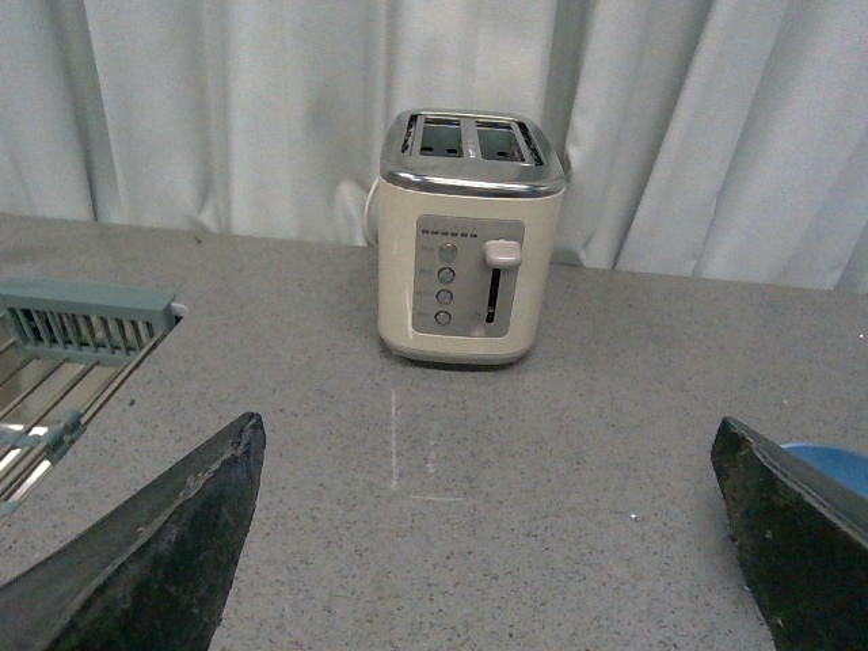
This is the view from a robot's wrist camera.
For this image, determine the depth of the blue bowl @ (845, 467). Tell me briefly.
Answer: The camera is 36.6 centimeters from the blue bowl.
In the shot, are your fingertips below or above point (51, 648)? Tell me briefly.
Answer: In the shot, the fingertips are above point (51, 648).
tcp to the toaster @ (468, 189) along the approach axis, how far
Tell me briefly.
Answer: I'd say 32.9 centimeters.
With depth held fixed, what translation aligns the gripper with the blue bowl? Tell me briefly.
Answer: Go 27.2 centimeters to the right and 19.5 centimeters down.
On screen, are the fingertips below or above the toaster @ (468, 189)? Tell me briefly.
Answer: The fingertips appear below the toaster @ (468, 189) in the picture.
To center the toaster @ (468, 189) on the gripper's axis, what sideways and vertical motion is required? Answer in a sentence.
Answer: The gripper should go 1.7 centimeters to the right and 4.3 centimeters down.
